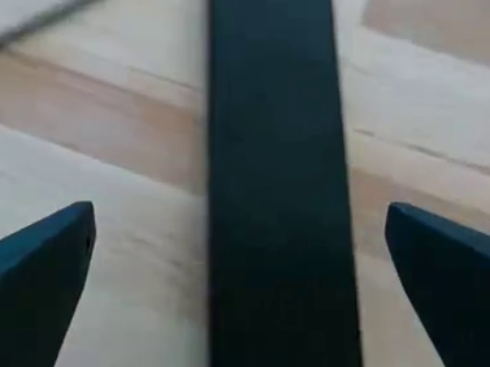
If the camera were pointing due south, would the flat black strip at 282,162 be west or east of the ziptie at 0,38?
west
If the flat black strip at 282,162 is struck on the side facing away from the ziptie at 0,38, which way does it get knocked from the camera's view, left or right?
left
